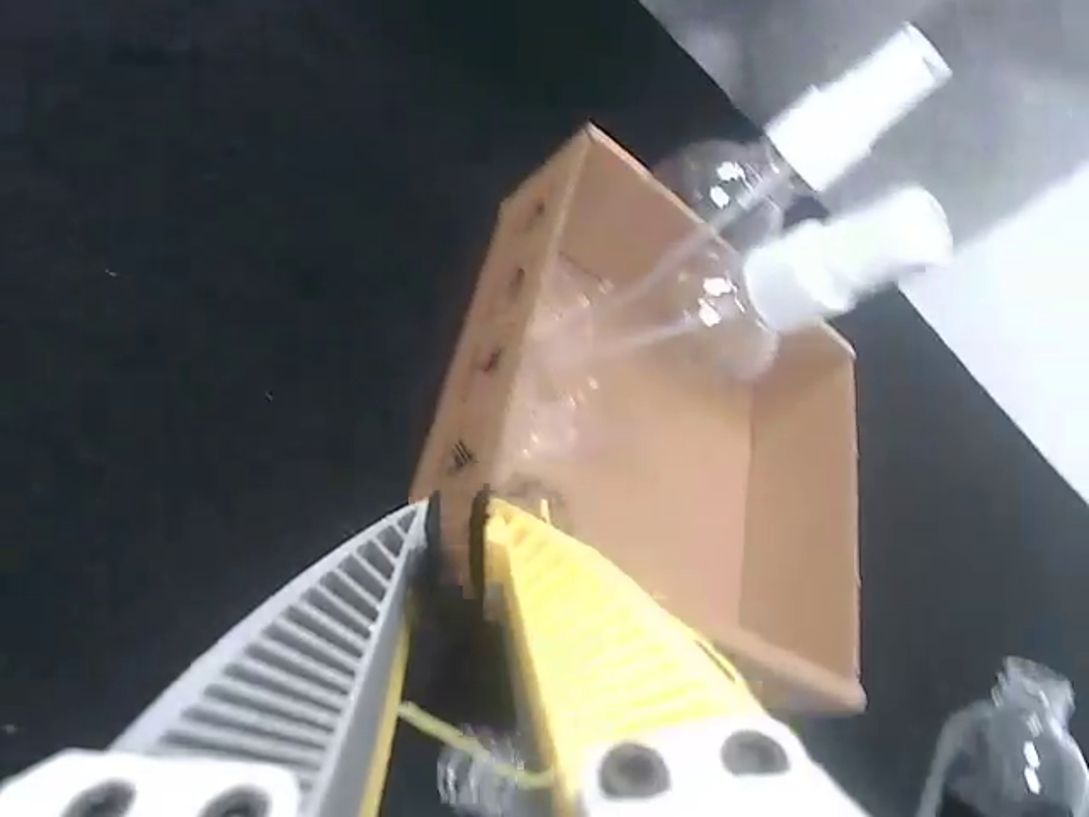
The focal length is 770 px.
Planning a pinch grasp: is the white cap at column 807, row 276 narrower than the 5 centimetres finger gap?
yep
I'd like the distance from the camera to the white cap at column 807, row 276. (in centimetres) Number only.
20.0
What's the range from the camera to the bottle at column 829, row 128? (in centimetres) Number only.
21.2
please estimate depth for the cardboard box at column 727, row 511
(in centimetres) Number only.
33.0
